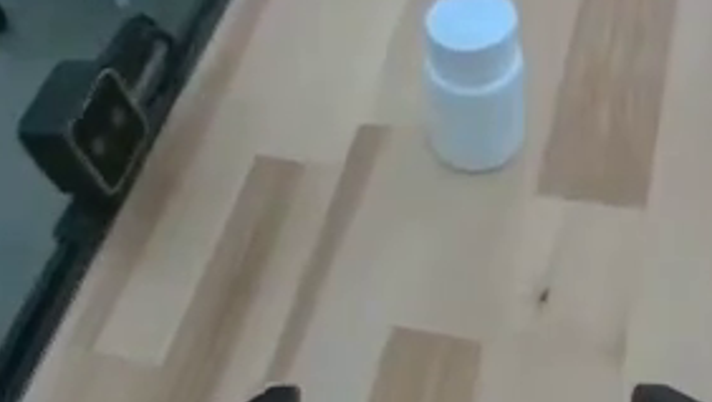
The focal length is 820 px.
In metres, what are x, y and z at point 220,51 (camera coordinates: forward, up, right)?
(0.438, 0.076, -0.070)

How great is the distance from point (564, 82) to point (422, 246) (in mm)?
111

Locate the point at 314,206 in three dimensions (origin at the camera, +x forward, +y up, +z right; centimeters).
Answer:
(36.7, -0.3, -1.8)

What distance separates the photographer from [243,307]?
1.120ft

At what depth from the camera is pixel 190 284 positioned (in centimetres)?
35.3

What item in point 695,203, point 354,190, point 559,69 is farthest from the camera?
point 559,69

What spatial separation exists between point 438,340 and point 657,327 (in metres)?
0.08

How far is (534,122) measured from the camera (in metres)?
0.38

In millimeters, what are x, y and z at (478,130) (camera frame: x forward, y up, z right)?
(343, 29, 51)

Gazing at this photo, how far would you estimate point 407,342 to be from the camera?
31.9 centimetres

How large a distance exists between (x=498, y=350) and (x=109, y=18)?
1720 mm

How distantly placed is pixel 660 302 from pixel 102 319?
22.9cm

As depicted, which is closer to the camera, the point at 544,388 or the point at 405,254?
the point at 544,388

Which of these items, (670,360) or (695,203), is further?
(695,203)

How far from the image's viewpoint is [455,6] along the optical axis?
0.33 metres

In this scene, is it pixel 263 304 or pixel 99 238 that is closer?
pixel 263 304

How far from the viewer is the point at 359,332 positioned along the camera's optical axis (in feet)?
1.06

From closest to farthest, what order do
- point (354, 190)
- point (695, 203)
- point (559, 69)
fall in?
point (695, 203)
point (354, 190)
point (559, 69)

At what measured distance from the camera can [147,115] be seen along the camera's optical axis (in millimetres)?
415

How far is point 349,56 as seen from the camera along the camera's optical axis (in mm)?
420

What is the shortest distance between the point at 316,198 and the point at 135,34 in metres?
0.12

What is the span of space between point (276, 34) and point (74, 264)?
0.521ft

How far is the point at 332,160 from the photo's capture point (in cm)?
38.1
